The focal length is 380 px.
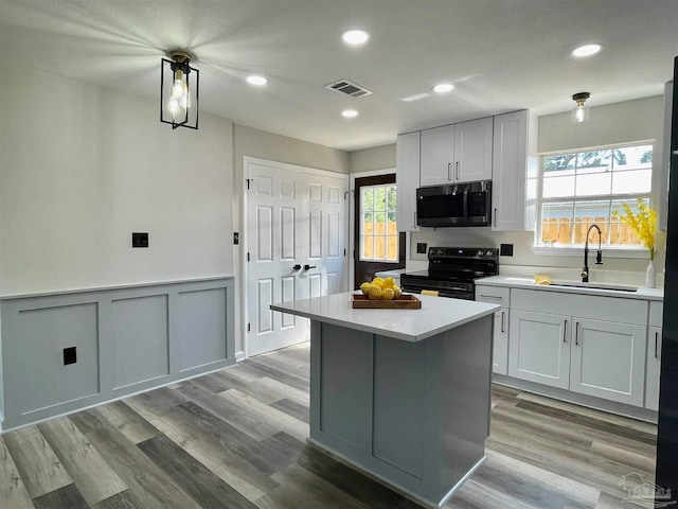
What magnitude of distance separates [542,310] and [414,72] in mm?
2031

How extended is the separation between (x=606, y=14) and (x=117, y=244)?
133 inches

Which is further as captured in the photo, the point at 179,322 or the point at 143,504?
the point at 179,322

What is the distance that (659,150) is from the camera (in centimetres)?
292

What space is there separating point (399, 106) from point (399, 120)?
1.29 feet

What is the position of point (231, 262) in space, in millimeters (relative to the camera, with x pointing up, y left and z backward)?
(-77, 1044, -3695)

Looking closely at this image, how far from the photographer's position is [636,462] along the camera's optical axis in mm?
2146

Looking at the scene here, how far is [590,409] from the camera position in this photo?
2.83m

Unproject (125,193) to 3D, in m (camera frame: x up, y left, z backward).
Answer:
(0.47, 1.66, -2.96)

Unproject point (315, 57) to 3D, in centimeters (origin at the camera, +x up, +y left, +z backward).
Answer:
(119, 14, -231)

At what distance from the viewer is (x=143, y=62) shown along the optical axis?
2.40 meters

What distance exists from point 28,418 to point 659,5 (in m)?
4.30

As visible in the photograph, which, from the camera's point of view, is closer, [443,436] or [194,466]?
[443,436]

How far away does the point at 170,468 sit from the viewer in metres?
2.10

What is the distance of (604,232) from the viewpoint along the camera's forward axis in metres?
3.24

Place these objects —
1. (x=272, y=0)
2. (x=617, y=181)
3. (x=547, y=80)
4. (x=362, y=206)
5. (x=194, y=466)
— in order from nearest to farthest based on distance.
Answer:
(x=272, y=0)
(x=194, y=466)
(x=547, y=80)
(x=617, y=181)
(x=362, y=206)

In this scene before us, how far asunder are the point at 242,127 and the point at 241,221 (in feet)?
3.03

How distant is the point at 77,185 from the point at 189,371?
177cm

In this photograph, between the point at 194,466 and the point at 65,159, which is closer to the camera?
the point at 194,466

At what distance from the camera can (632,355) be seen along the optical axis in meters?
2.63

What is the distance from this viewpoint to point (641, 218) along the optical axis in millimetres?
2887

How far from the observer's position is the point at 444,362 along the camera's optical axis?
1768 millimetres

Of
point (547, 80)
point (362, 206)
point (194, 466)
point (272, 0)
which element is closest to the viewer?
point (272, 0)
